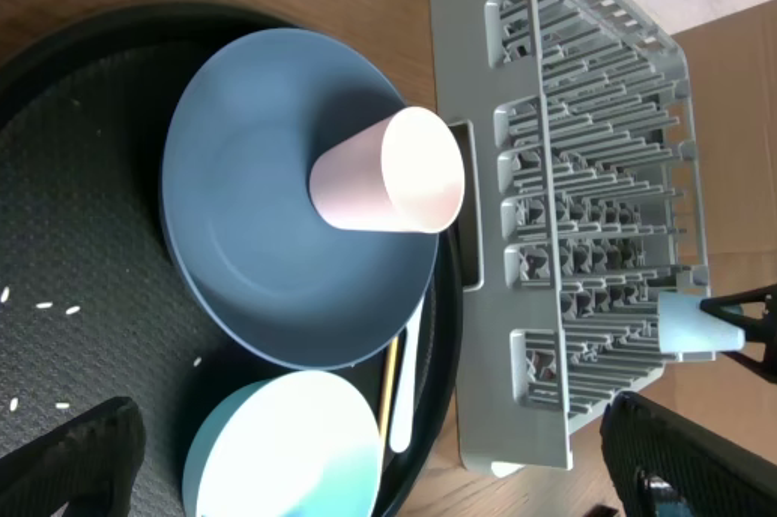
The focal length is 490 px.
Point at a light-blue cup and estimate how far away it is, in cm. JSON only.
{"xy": [286, 447], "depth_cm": 30.6}
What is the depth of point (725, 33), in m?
0.848
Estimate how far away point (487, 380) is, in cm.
42.2
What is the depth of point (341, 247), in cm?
35.2
